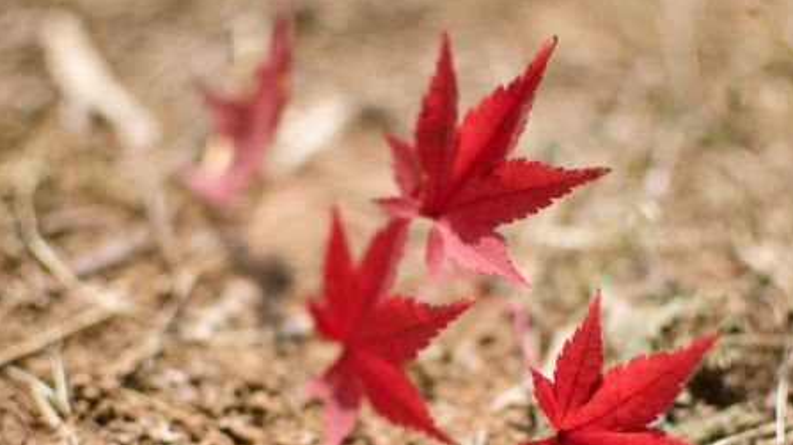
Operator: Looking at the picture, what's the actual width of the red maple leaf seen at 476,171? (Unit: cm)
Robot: 4.7 cm
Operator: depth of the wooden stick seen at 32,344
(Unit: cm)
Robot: 18.6 cm
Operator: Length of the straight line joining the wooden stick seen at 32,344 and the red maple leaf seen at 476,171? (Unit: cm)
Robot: 12.3 cm
